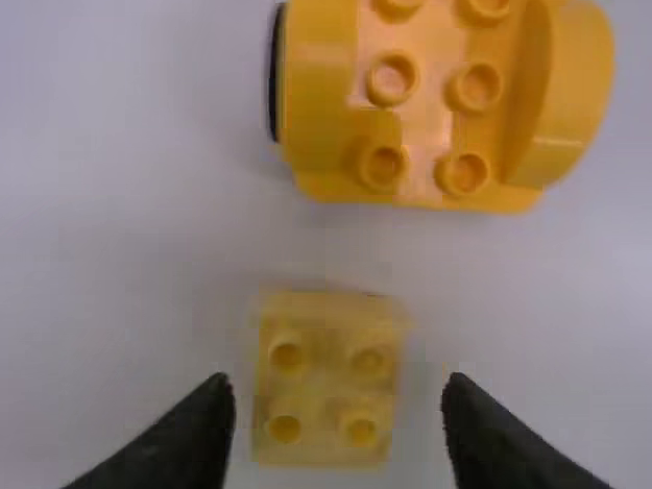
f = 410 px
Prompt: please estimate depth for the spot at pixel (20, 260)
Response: 4.0 in

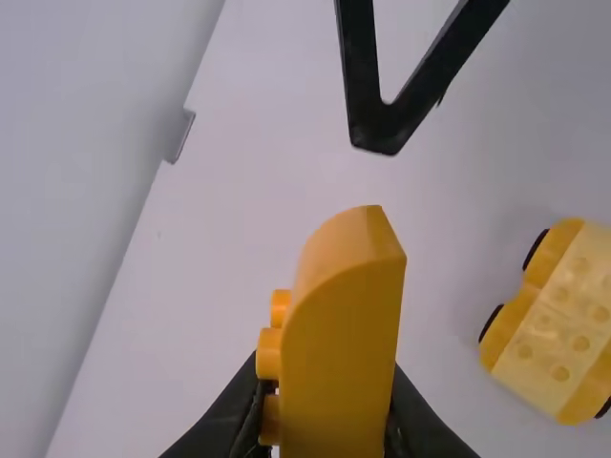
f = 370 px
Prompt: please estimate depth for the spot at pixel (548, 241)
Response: 7.4 in

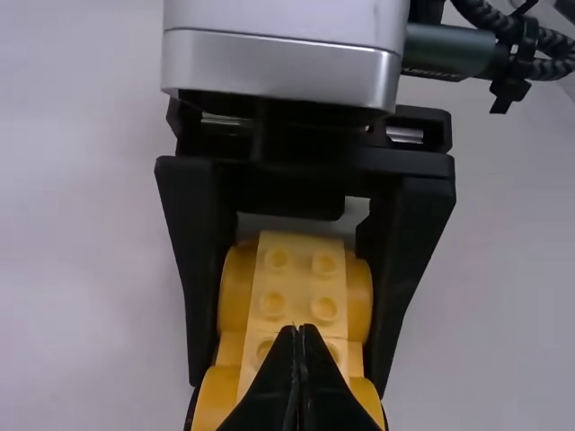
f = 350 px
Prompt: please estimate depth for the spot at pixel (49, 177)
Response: 6.9 in

